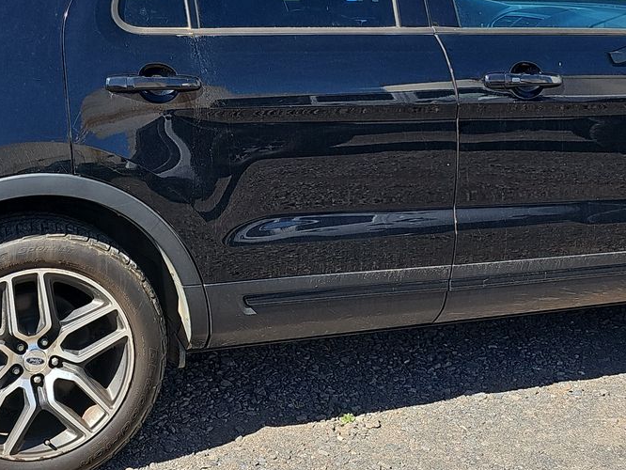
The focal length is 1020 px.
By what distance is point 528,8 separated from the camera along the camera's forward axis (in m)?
4.11

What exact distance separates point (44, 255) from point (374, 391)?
153 centimetres

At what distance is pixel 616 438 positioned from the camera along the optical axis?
3717 mm

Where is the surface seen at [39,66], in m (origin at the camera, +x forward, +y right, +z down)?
(2.89, -0.80, -0.49)

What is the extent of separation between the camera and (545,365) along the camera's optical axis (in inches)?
170

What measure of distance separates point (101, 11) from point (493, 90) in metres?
1.33

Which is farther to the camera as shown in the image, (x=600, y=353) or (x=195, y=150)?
(x=600, y=353)

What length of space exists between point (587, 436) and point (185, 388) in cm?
143

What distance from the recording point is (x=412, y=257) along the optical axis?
11.5 feet

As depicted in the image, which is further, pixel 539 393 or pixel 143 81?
pixel 539 393

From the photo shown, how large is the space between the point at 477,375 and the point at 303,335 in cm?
99

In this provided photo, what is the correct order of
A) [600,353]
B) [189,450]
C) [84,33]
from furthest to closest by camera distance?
1. [600,353]
2. [189,450]
3. [84,33]

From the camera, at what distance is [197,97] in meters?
3.07

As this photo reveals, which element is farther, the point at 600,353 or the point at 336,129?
the point at 600,353

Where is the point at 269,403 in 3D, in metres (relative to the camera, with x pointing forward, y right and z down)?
(3.84, -0.17, 0.62)

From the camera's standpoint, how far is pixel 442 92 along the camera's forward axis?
134 inches

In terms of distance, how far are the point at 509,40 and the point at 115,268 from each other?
155 cm

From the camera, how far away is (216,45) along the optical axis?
123 inches

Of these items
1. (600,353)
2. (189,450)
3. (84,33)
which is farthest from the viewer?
(600,353)

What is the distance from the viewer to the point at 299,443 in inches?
140

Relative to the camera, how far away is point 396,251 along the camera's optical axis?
346 centimetres

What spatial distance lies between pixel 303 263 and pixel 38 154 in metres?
0.94

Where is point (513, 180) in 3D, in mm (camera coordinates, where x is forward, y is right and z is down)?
(3575, 665, -187)
